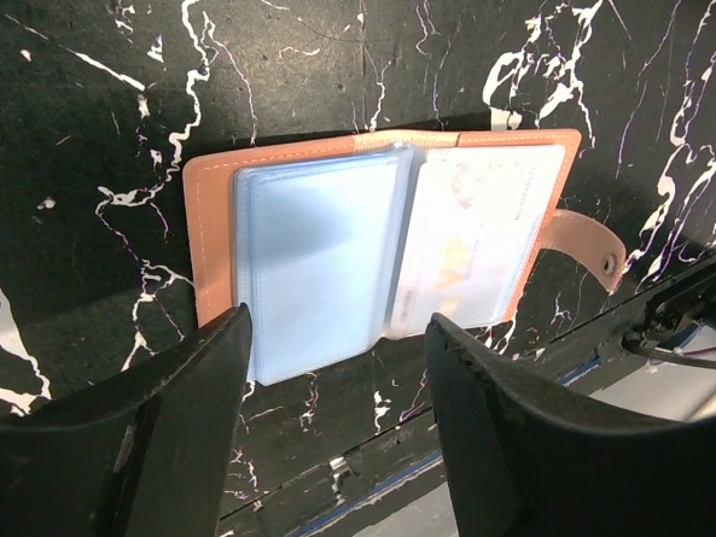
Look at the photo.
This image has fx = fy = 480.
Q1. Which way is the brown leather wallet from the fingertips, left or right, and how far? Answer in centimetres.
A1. Right: 10.9 cm.

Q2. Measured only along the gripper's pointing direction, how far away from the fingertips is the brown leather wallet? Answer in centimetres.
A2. 6.5 cm.

